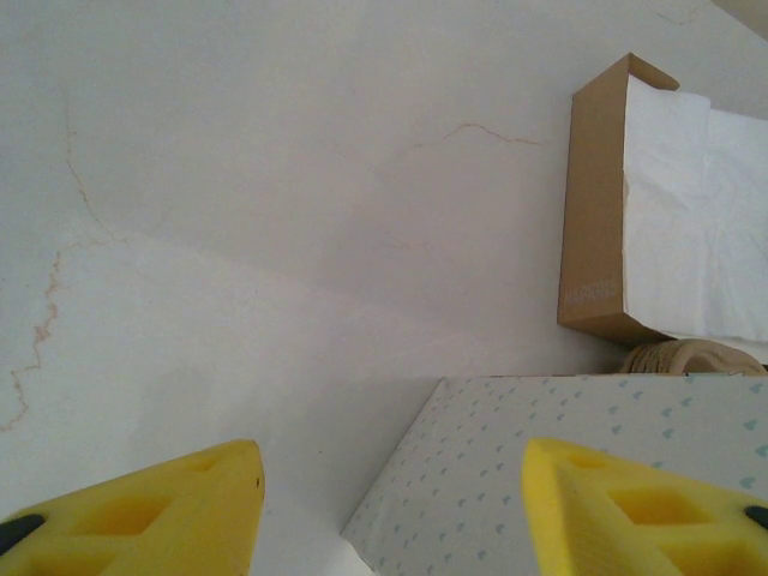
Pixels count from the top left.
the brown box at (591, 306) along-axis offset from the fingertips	21.3 centimeters
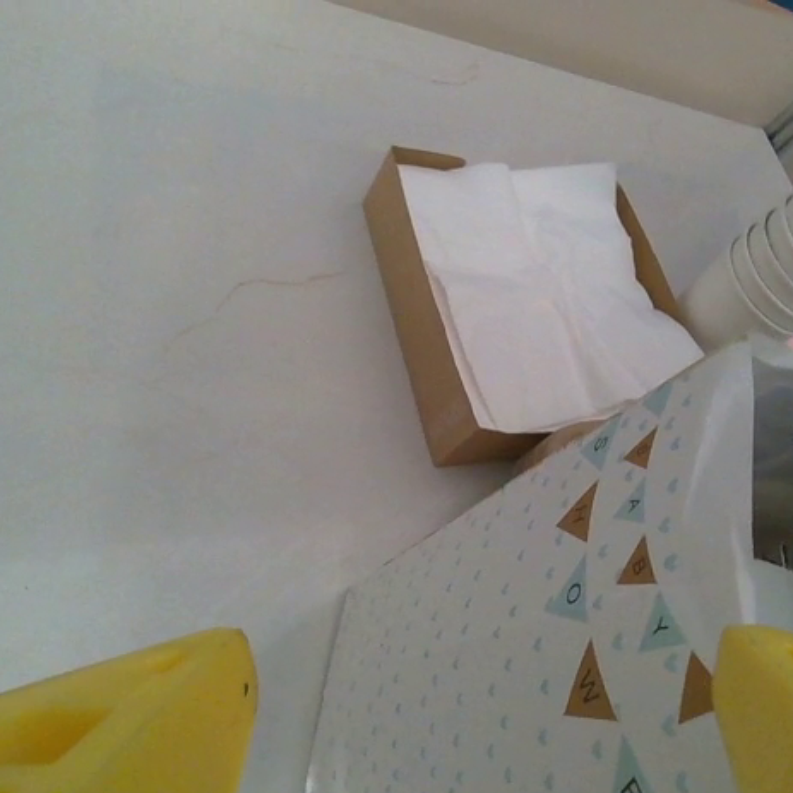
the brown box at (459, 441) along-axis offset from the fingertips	27.2 centimeters
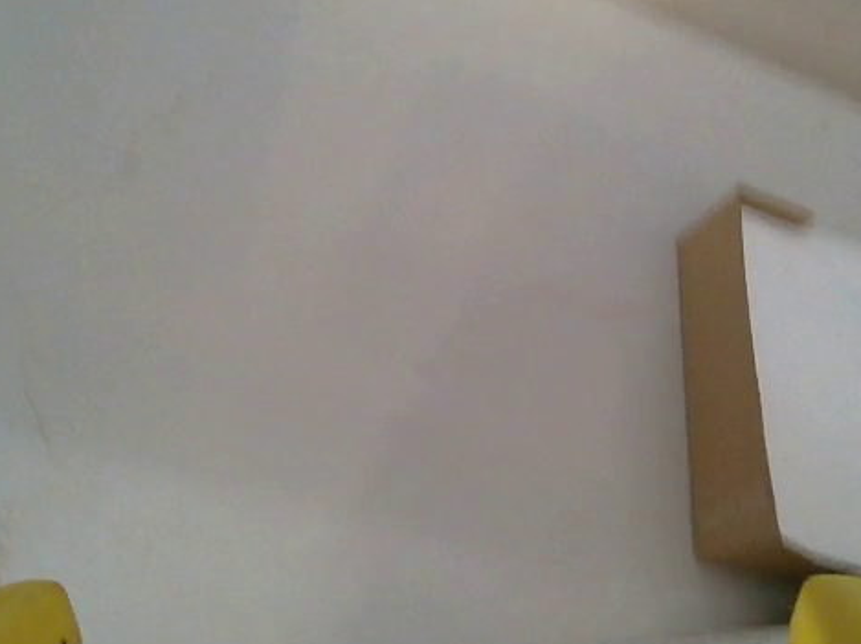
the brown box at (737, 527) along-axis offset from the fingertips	20.2 centimeters
